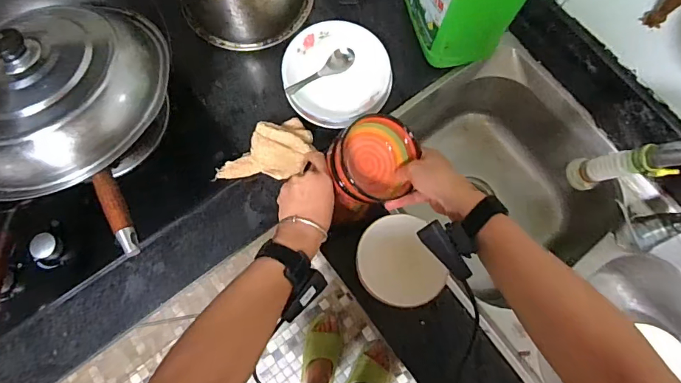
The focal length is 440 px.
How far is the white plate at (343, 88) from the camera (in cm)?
72.9
